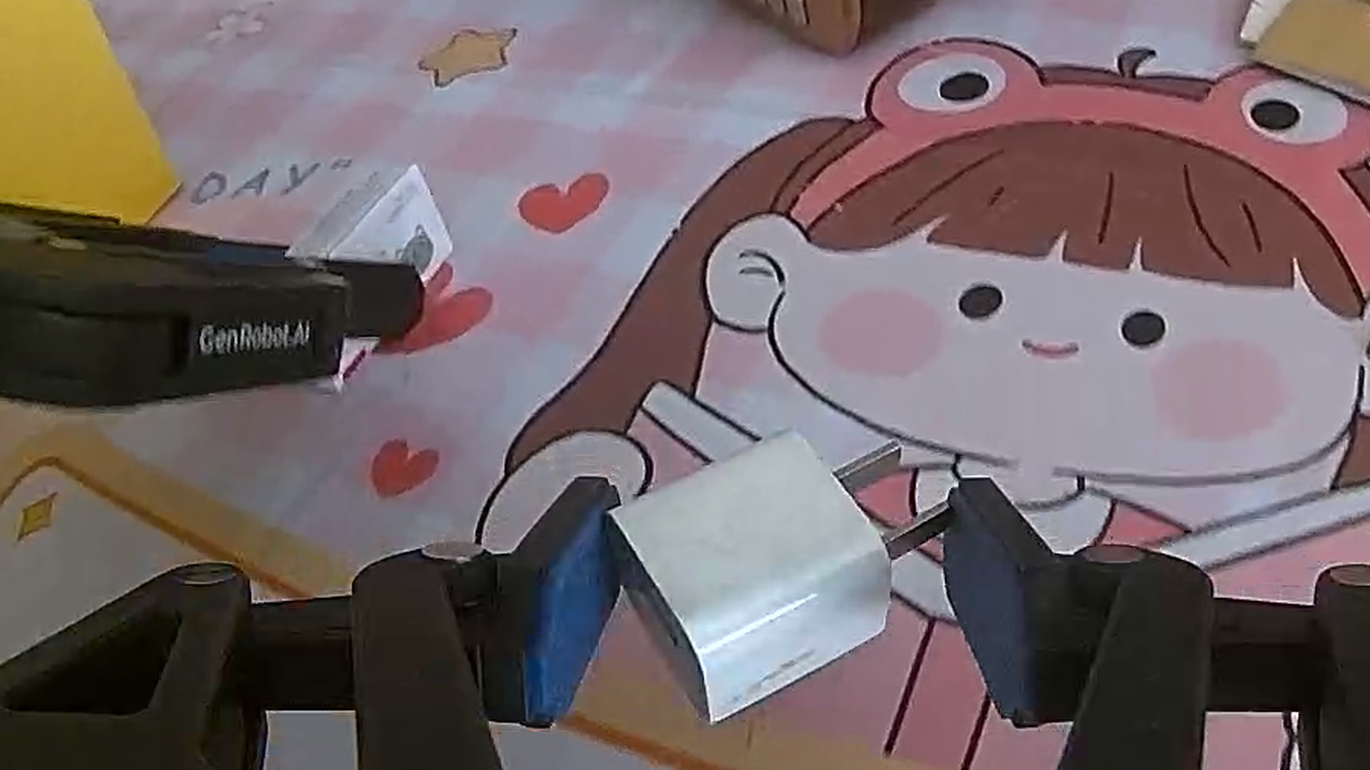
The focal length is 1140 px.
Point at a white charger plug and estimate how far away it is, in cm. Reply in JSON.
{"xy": [753, 577], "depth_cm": 12.6}
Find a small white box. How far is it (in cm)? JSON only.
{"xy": [383, 214], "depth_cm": 27.7}
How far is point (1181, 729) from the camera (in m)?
0.066
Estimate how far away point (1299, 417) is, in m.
0.213
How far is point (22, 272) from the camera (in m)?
0.150
